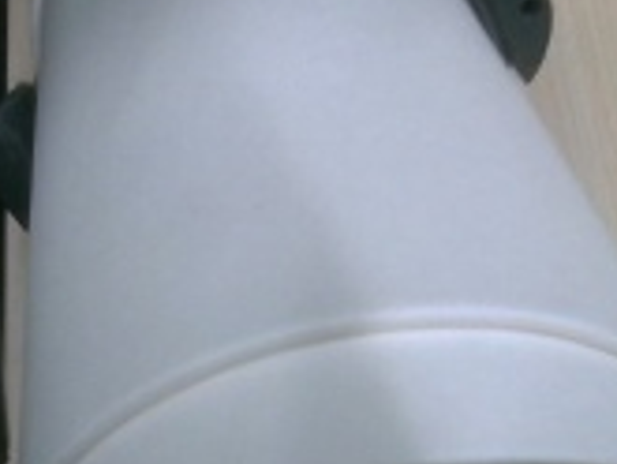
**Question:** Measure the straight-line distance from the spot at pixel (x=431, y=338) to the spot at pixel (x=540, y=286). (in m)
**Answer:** 0.012 meters.

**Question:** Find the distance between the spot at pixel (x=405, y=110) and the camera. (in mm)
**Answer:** 74 millimeters.

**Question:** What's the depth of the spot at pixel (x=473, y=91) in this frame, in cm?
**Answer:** 8.1 centimeters.

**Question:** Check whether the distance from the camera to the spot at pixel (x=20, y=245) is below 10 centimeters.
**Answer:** No.

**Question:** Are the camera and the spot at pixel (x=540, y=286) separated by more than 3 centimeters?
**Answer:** Yes.

